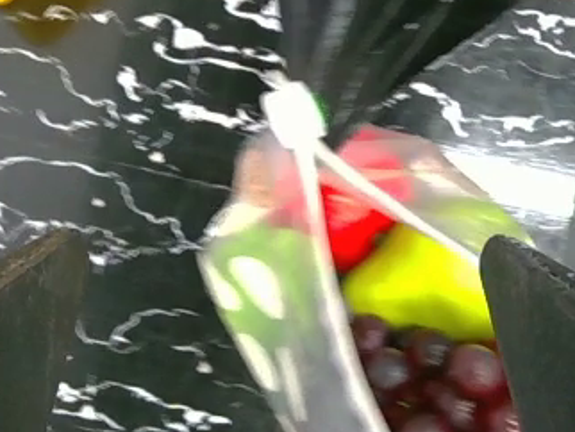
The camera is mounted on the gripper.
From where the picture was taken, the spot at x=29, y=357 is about 11.8 centimetres away.
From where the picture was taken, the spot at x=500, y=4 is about 18.9 centimetres away.
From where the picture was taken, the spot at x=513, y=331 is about 12.2 centimetres away.
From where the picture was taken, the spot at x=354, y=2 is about 16.7 centimetres away.
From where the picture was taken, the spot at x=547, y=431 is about 10.7 centimetres away.
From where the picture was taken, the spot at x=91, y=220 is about 45.6 centimetres away.
